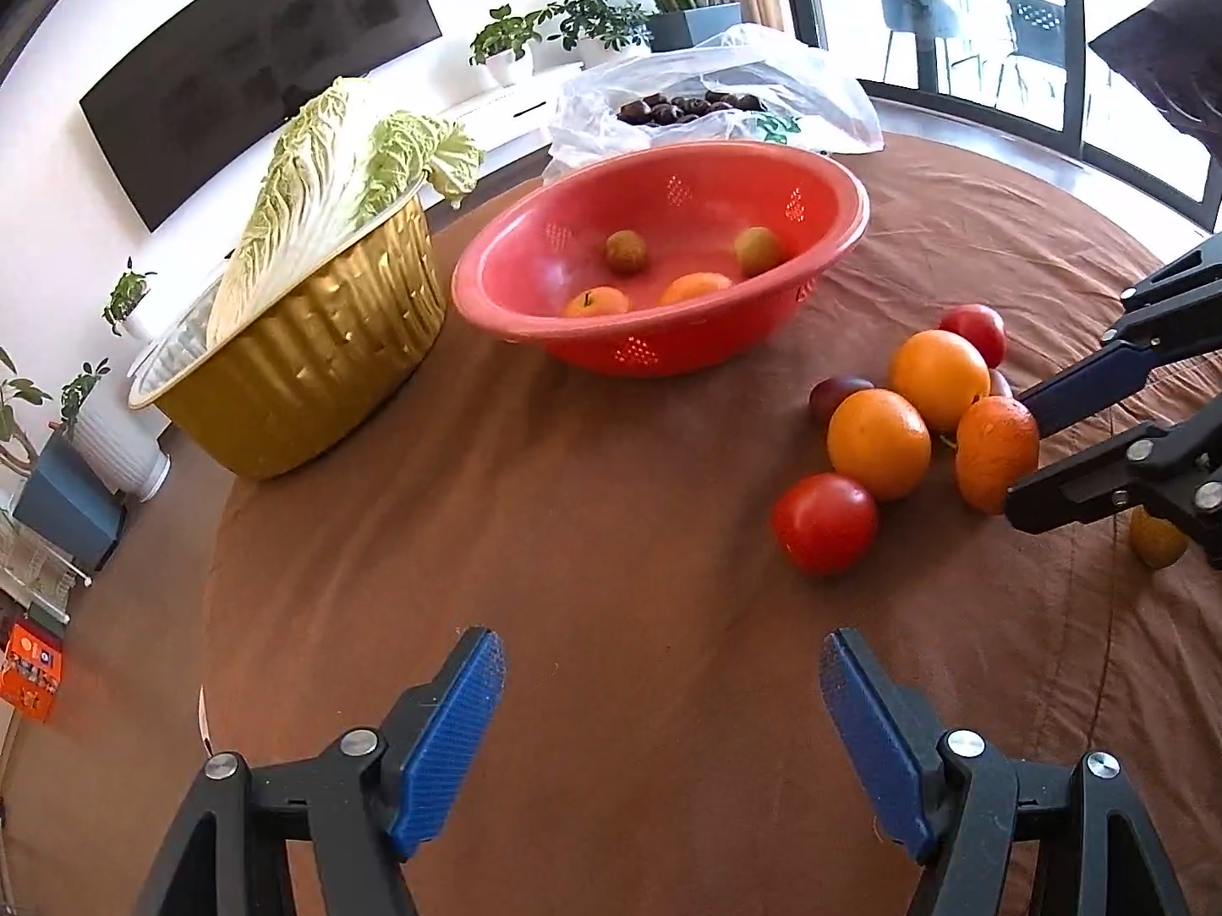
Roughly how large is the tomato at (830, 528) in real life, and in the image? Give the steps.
Physical size ≈ 2.9 cm
Endpoints: (795, 484), (857, 561)
Size in pixels = √((857 - 795)² + (561 - 484)²) = 99 px
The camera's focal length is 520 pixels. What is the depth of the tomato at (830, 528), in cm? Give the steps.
Depth = focal length · physical size / size in pixels = 520 · 2.9 / 99 = 15.2 cm
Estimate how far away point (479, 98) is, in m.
1.47
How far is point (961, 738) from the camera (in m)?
0.07
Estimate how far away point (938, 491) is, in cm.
16.4
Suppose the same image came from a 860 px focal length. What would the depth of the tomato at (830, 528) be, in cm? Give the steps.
Depth = focal length · physical size / size in pixels = 860 · 2.9 / 99 = 25.2 cm
